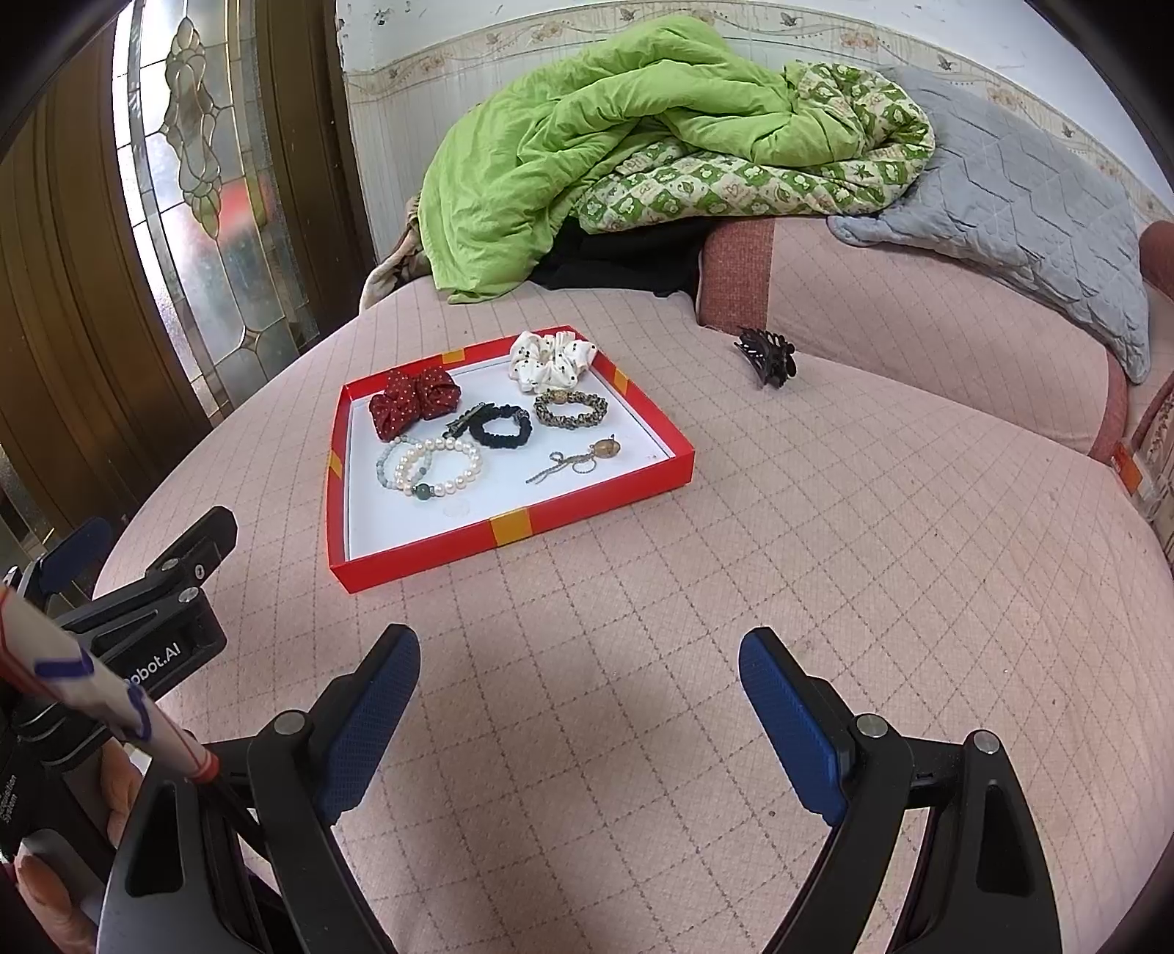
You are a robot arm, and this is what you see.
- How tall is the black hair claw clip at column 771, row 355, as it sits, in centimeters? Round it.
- 4 centimetres
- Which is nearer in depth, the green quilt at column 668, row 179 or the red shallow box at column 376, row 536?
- the red shallow box
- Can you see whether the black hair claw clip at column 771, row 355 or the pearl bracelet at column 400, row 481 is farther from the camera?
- the black hair claw clip
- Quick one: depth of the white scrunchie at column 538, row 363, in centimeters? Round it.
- 42 centimetres
